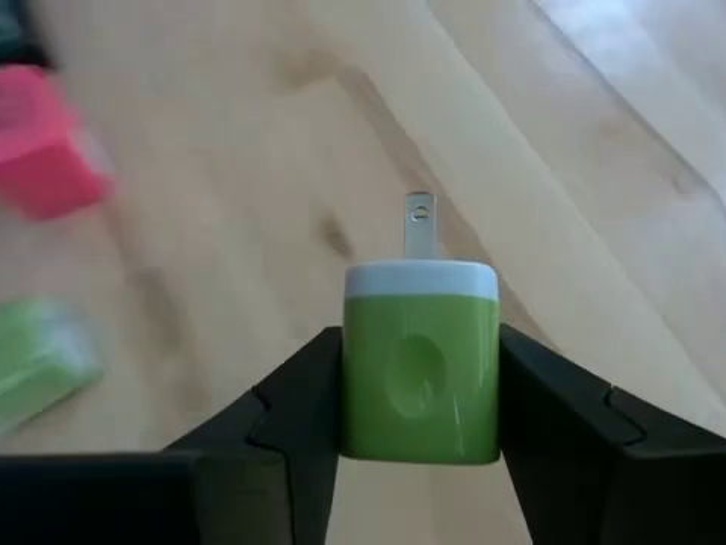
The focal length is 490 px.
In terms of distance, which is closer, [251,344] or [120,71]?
[251,344]

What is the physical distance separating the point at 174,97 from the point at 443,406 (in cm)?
17.7

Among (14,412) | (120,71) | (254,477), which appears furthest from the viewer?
(120,71)

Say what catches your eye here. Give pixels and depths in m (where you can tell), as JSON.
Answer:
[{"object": "prong", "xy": [418, 227]}, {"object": "small green cube", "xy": [418, 364], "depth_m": 0.097}]

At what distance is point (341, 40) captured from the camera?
0.222 m

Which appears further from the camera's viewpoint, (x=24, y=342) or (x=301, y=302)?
(x=301, y=302)

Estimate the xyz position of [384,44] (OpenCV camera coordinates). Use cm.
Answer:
(1.0, -10.3, 22.2)

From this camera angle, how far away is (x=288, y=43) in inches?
8.65

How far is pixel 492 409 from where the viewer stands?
0.314 feet

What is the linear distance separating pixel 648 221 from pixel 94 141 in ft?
0.740

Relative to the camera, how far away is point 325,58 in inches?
8.57

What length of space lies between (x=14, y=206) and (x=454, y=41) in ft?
0.638

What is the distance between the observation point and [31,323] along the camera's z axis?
14.9cm

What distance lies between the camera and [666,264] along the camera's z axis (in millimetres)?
191

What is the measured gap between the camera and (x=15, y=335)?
0.145 m

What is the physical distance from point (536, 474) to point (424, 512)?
91mm

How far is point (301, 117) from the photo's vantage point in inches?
8.15

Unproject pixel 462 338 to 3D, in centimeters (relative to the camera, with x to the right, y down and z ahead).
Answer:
(1.9, 1.3, 9.6)
